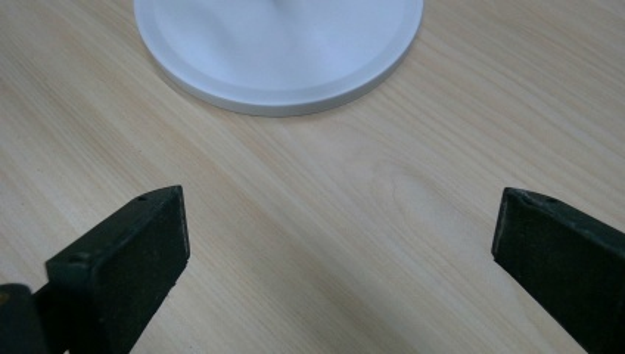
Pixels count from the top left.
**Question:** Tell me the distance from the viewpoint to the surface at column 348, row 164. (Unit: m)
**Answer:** 0.195 meters.

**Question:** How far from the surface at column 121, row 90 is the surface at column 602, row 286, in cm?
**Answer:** 24.8 centimeters.

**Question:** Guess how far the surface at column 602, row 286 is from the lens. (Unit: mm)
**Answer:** 63 millimeters.

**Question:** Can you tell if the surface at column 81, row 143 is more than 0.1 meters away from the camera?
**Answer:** Yes.

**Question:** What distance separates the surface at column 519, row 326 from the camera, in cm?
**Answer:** 16.6 centimeters.

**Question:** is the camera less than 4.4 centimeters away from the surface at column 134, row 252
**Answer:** No.

